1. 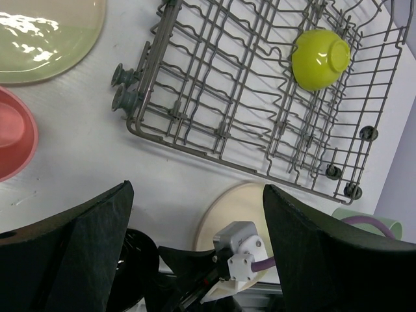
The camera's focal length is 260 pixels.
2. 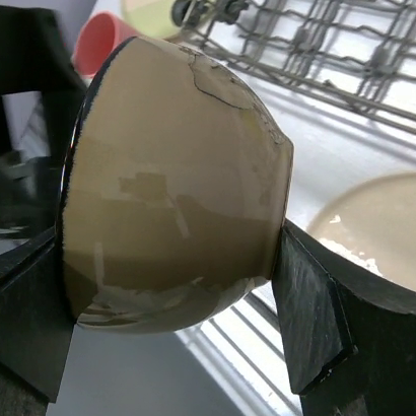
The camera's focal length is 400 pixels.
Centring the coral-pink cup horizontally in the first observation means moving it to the right.
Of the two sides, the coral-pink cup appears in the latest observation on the left.
